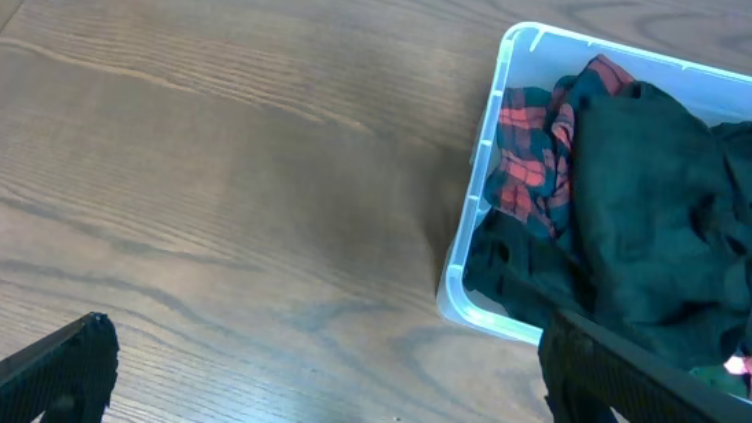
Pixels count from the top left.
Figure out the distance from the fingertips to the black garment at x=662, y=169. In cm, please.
34.7 cm
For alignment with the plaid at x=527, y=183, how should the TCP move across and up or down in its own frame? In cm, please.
16.3 cm to the right / 8.6 cm down
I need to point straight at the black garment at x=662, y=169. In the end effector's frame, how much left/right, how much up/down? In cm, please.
25.5 cm to the right / 6.7 cm down
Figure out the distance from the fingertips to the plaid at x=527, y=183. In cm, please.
30.2 cm
